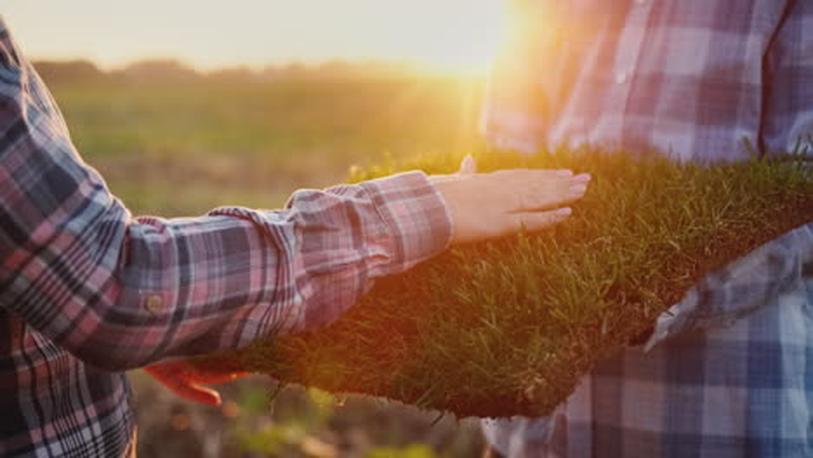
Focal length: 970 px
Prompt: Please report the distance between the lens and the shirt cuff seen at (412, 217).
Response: Approx. 102.6 centimetres

